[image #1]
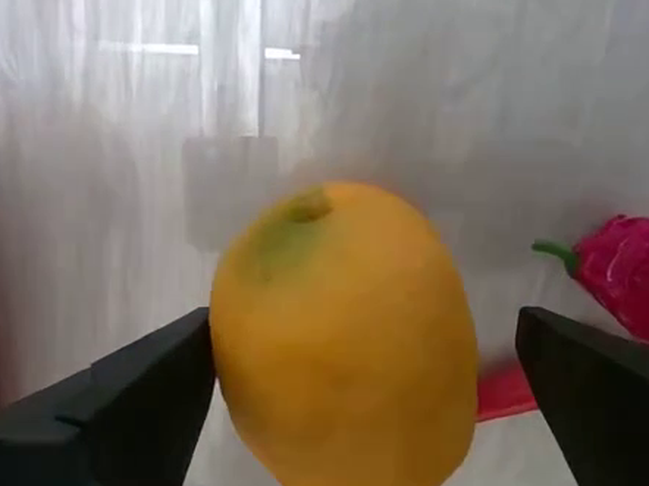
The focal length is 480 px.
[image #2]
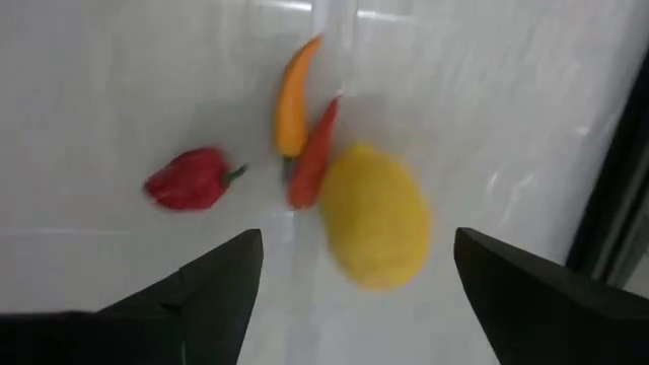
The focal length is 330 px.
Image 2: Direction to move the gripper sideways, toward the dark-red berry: left.
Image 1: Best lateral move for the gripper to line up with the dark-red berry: right.
